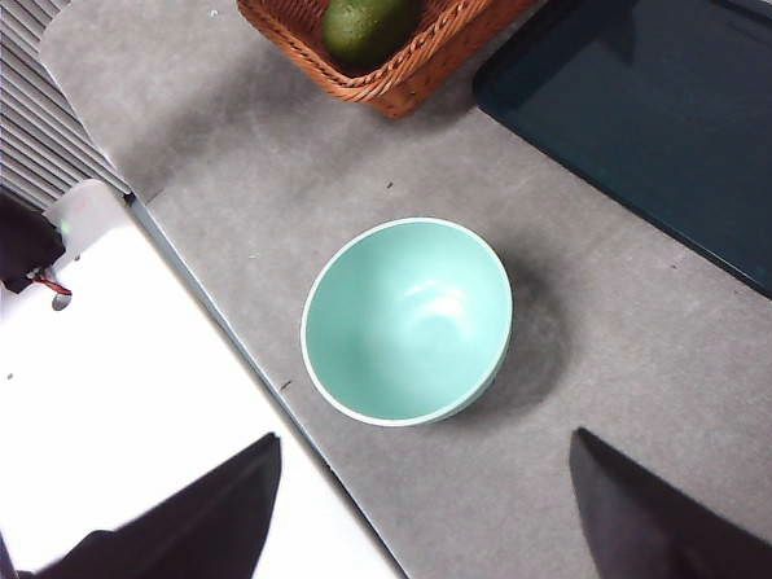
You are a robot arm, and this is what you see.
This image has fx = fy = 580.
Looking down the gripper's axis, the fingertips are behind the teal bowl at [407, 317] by 24 centimetres.
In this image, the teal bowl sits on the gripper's left.
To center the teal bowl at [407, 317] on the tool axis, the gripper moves 1 centimetre left and 7 centimetres down.
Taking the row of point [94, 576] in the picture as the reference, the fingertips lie above it.
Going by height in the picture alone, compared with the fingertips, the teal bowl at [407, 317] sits higher.
